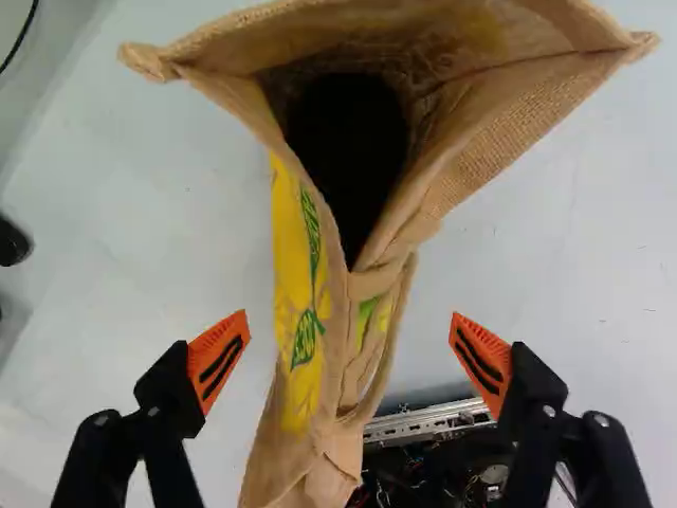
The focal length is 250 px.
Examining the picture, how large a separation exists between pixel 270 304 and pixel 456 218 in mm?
371

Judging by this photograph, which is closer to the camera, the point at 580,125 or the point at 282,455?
the point at 282,455

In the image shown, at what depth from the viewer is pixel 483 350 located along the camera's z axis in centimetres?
12.0

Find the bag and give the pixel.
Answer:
(302, 318)

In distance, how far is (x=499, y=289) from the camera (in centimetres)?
48.2

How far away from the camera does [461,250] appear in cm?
45.4

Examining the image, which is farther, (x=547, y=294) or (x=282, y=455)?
(x=547, y=294)

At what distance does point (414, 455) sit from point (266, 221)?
1.763ft

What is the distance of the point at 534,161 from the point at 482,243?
0.489 ft

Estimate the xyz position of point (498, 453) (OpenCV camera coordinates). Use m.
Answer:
(0.271, 0.343, 0.452)

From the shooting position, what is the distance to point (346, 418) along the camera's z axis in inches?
9.13

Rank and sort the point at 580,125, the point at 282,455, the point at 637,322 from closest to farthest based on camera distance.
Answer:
the point at 282,455 < the point at 580,125 < the point at 637,322

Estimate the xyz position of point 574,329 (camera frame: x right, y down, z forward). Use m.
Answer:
(0.466, 0.136, 0.517)

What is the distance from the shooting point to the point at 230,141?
0.39 m

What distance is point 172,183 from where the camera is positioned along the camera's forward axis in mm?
411

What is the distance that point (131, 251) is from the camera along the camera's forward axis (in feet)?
1.48

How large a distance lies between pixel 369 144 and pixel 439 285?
27.7 cm

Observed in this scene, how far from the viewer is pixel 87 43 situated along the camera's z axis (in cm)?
34.4
